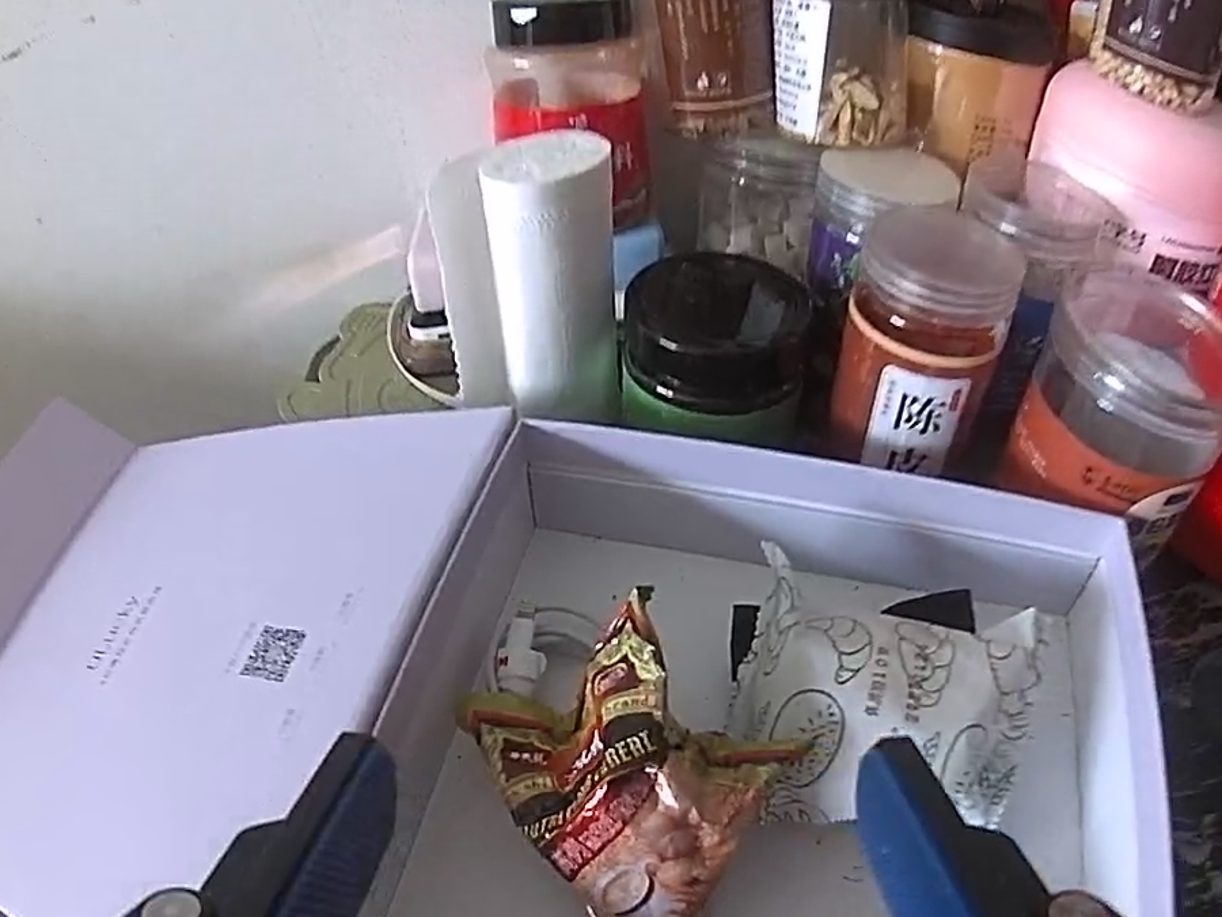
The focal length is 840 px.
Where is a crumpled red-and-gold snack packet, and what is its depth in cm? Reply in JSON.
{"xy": [641, 822], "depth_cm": 22.8}
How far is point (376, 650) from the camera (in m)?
0.262
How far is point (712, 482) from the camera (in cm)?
34.1
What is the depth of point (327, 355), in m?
0.480
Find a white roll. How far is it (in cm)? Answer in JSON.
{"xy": [539, 265], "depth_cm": 33.1}
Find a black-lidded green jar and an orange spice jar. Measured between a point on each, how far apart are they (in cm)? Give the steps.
Black-lidded green jar: pixel (716, 348), depth ≈ 33.4 cm
Orange spice jar: pixel (926, 348), depth ≈ 30.8 cm
Difference in the image plane ≈ 8.1 cm
Depth difference = 33.4 - 30.8 = 2.6 cm
Distance = sqrt(difference in the image plane^2 + depth difference^2) = sqrt(8.1^2 + 2.6^2) = 8.5 cm
